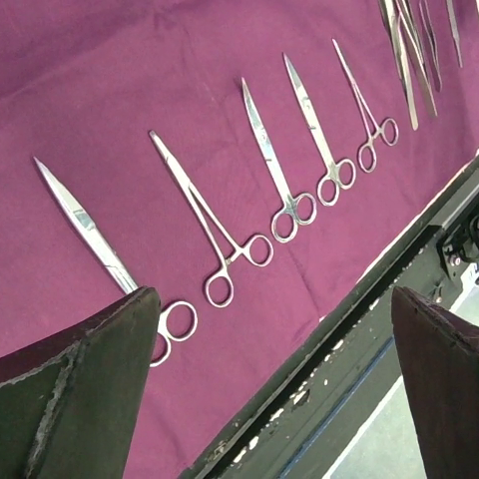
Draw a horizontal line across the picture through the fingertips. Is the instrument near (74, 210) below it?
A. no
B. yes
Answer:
A. no
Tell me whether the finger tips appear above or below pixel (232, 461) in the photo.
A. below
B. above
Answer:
B. above
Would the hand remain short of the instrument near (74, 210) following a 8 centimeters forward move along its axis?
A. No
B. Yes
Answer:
B. Yes
